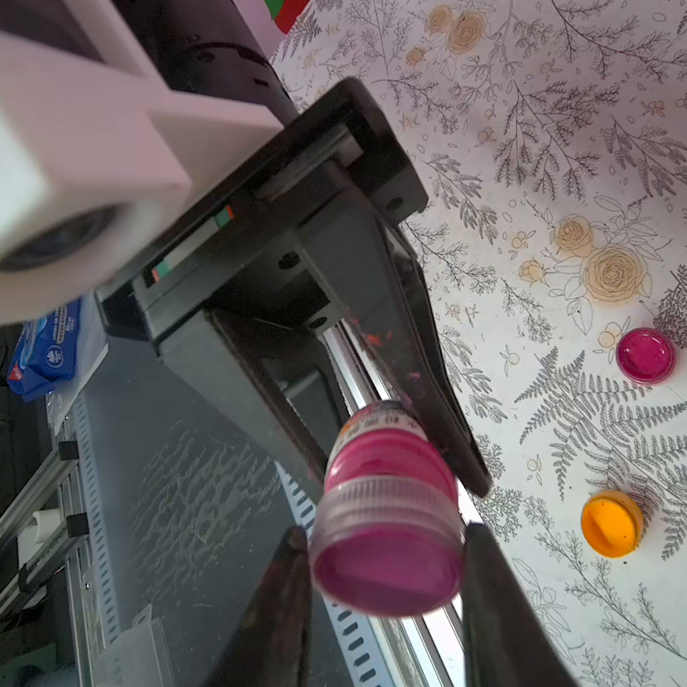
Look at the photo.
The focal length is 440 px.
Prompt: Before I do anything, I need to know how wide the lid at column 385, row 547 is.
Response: About 30 mm, judging by the image.

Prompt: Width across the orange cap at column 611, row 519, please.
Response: The orange cap at column 611, row 519: about 36 mm.

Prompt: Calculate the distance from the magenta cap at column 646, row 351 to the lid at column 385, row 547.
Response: That's roughly 248 mm.

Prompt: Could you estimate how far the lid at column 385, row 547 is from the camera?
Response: It's about 84 mm away.

